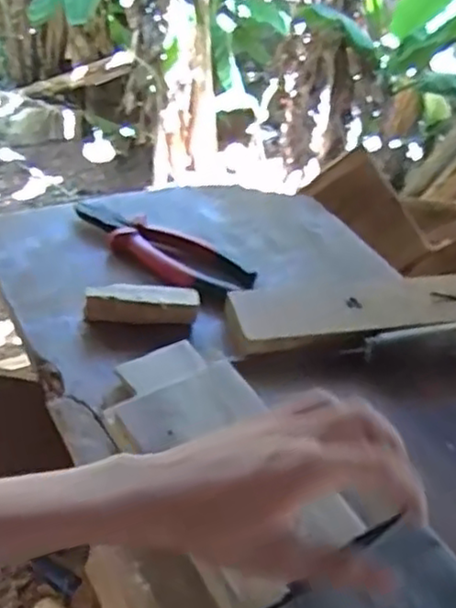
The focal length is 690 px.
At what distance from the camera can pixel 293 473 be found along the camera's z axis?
1.051 feet

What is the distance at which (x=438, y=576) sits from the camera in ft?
1.24

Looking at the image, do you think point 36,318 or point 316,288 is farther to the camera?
point 316,288

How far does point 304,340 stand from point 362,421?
0.21m

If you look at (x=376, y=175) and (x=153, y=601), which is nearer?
(x=153, y=601)

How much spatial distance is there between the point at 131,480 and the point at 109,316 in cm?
24.4

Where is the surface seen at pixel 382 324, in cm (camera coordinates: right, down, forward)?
(12.4, 1.6, 58.2)

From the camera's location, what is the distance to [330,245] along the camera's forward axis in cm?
69.3

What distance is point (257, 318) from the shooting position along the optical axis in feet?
1.86

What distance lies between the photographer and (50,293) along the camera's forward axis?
0.58m

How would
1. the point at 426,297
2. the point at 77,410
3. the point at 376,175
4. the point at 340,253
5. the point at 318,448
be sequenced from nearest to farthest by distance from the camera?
1. the point at 318,448
2. the point at 77,410
3. the point at 426,297
4. the point at 340,253
5. the point at 376,175

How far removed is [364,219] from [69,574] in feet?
2.54

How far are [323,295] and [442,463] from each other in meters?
0.17

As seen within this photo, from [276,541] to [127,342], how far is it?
0.831ft

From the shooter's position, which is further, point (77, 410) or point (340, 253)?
point (340, 253)

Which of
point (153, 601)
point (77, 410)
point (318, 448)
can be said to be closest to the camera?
point (318, 448)

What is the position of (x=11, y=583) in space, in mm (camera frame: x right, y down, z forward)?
(-359, 460, 1159)

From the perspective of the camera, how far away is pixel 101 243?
632 millimetres

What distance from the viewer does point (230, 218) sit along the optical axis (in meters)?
0.71

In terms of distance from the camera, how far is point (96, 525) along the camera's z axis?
1.039ft

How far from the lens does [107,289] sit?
0.55 m

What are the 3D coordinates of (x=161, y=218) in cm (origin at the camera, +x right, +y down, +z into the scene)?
(-6.4, -8.4, 66.9)
